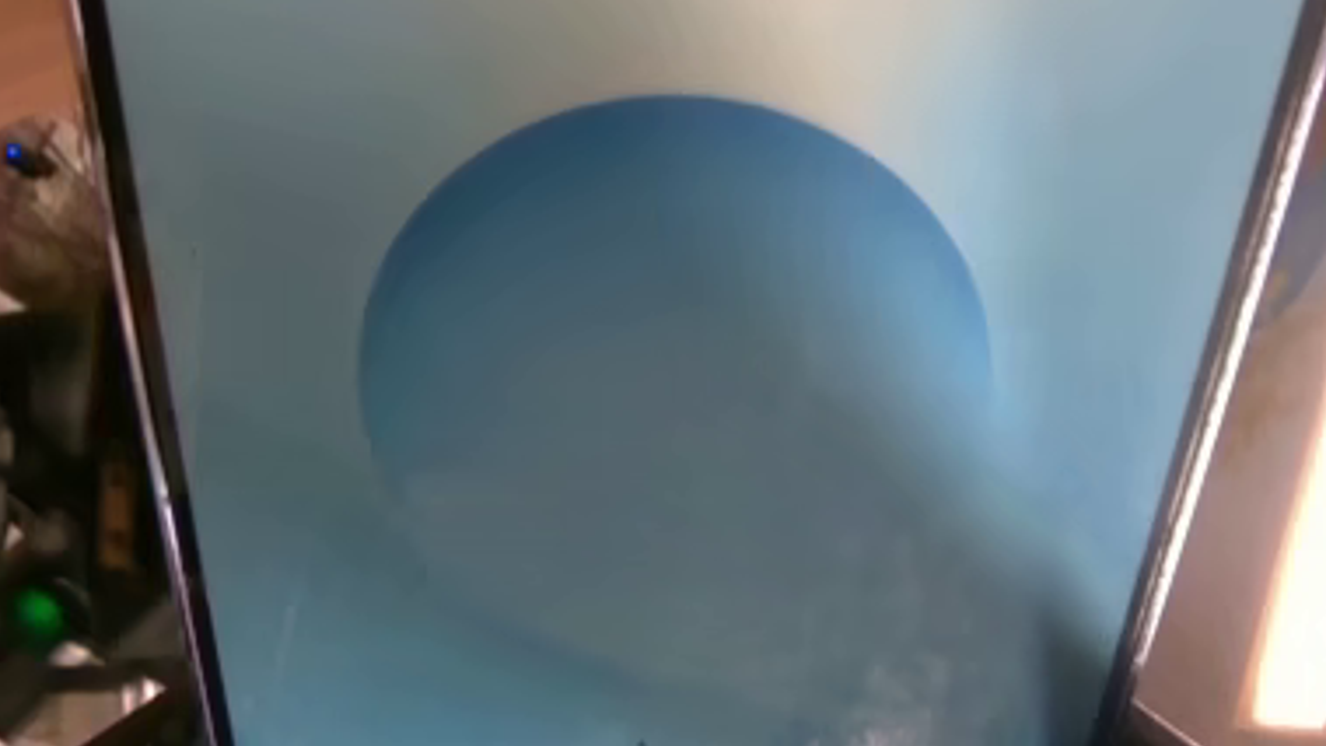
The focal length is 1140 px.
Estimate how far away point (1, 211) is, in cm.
225.3
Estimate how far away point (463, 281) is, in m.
0.07
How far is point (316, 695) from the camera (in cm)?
8.9
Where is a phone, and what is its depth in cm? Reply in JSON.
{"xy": [708, 57], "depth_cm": 6.6}
